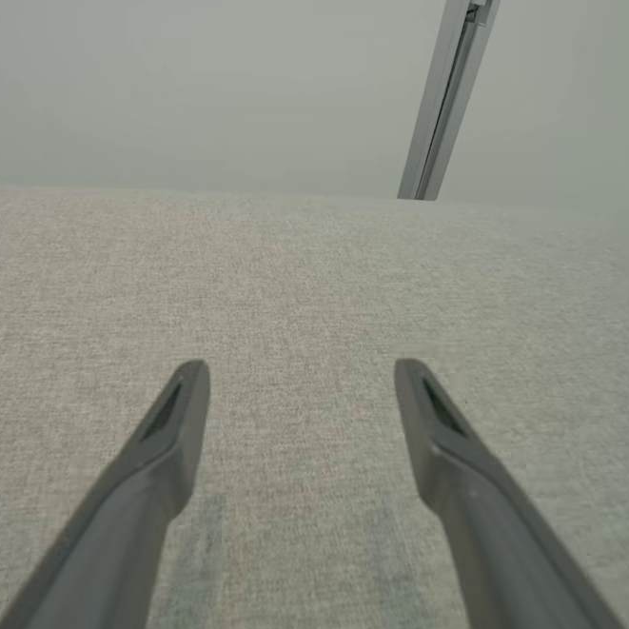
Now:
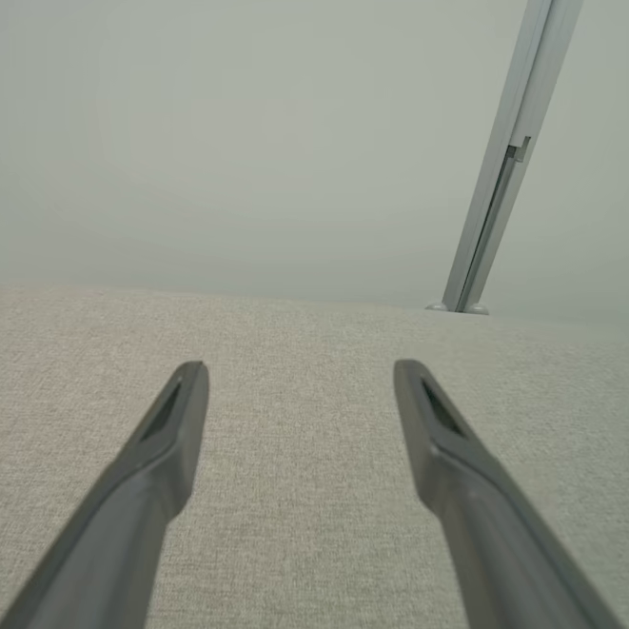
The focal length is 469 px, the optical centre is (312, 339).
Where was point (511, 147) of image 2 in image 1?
[473, 6]
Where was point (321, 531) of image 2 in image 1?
[270, 494]
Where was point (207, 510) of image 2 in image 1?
[84, 481]
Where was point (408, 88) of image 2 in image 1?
out of view
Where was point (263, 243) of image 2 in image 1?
[182, 136]
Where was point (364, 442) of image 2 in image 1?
[326, 355]
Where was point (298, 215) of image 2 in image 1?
[222, 98]
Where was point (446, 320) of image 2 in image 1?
[418, 207]
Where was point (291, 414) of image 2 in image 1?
[218, 325]
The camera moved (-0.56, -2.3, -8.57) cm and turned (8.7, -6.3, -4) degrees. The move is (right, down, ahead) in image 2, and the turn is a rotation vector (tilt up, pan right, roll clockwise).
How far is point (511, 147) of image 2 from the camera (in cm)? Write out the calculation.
In image 1: (473, 6)
Lens distortion: too large to triangulate
Estimated depth ≈ 65.8 cm
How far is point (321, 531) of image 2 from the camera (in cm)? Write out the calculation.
In image 1: (270, 494)
Lens distortion: small
Without the rotation = (270, 494) rotated by (-8.7, 6.3, 4) degrees = (307, 575)
Shift in y = 575 − 531 = 44 px
Pixels from centre = 575 − 339 = 236 px
Depth = (focal length × move down − pixels from centre × move ahead) ÷ shift = (469 × (-2.3) − 236 × (-8.57)) ÷ 44 = (-1078.7 − (-2022.52)) ÷ 44 = 943.82 ÷ 44 = 21.5 cm
